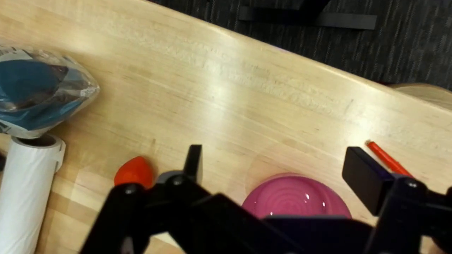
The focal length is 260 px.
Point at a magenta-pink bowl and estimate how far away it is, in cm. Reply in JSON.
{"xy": [296, 197], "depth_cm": 31.6}
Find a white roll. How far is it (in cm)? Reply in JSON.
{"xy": [26, 197], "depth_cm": 33.4}
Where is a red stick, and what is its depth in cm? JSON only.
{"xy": [388, 159], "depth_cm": 28.5}
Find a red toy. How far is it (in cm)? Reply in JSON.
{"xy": [135, 171], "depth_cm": 32.0}
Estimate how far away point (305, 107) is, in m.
0.302
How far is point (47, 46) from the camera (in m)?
0.343
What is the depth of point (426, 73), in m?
1.095
